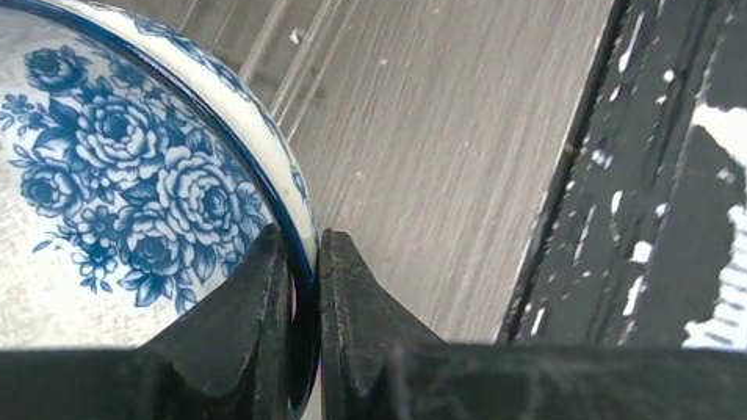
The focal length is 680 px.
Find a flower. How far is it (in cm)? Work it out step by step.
Position in the image: (57, 66)
Edges: (28, 75), (84, 67)
Apparent size = √((84 − 28)² + (75 − 67)²) = 57 px
Real size ≈ 1.3 cm
Distance = focal length × real size / apparent size = 680 × 1.3 / 57 = 15.5 cm
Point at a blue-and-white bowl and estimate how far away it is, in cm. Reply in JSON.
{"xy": [52, 160], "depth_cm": 16.7}
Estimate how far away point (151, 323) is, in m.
0.17
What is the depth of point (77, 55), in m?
0.15
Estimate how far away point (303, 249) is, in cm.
12.0
